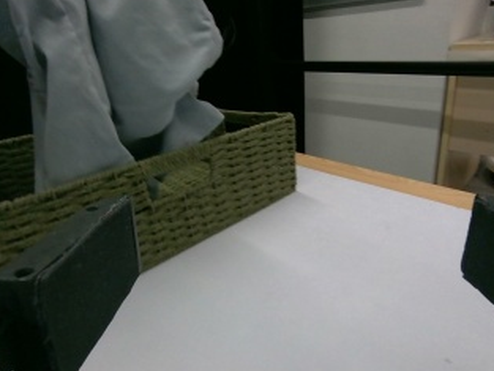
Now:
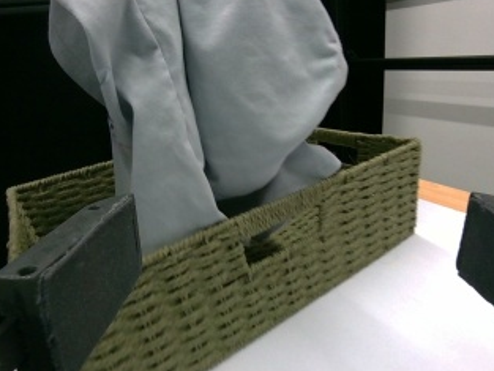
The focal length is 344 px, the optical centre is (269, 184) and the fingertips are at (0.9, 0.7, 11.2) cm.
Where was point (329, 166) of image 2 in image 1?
[214, 118]
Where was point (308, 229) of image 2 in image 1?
[200, 176]
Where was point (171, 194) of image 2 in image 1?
[80, 124]
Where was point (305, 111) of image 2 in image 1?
[187, 69]
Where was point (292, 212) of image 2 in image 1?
[186, 161]
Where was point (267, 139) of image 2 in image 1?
[158, 89]
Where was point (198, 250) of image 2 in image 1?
[108, 183]
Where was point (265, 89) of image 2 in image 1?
[154, 51]
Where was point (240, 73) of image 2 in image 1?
[133, 38]
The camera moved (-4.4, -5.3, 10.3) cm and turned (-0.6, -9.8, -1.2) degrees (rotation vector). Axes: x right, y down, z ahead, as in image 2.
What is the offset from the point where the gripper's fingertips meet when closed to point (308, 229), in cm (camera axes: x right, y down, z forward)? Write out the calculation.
Same point in image 1: (200, 176)
Lens distortion: small
Corrected for the turn = (200, 176) rotated by (0.6, 9.8, 1.2) degrees = (260, 172)
Parallax in y = 172 - 229 = -57 px
Pixels from centre = 172 - 184 = -12 px
Depth = (focal length * move down - pixels from centre * move ahead) / parallax = (344 * (-5.3) - (-12) * 10.3) / (-57) = (-1823.2 - (-123.6)) / (-57) = -1699.6 / (-57) = 29.8 cm
Right of the camera = (x - centre x) * depth / focal length = (308 - 269) * 29.8 / 344 = 3.4 cm
Down from the camera = (y - centre y) * depth / focal length = (229 - 184) * 29.8 / 344 = 3.9 cm
From the fingertips = (right, down, depth) - fingertips = (3.4, 3.9, 29.8) - (0.9, 0.7, 11.2) = (2.5, 3.2, 18.6) cm
Between the fingers? no
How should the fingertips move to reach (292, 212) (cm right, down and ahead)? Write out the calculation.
Same point in image 1: (186, 161)
Lens distortion: small
Corrected for the turn = (186, 161) rotated by (0.6, 9.8, 1.2) degrees = (247, 157)
Parallax in y = 157 - 212 = -55 px
Pixels from centre = 157 - 184 = -27 px
Depth = (focal length * move down - pixels from centre * move ahead) / parallax = (344 * (-5.3) - (-27) * 10.3) / (-55) = (-1823.2 - (-278.1)) / (-55) = -1545.1 / (-55) = 28.1 cm
Right of the camera = (x - centre x) * depth / focal length = (292 - 269) * 28.1 / 344 = 1.9 cm
Down from the camera = (y - centre y) * depth / focal length = (212 - 184) * 28.1 / 344 = 2.3 cm
From the fingertips = (right, down, depth) - fingertips = (1.9, 2.3, 28.1) - (0.9, 0.7, 11.2) = (1.0, 1.6, 16.9) cm
Between the fingers? no
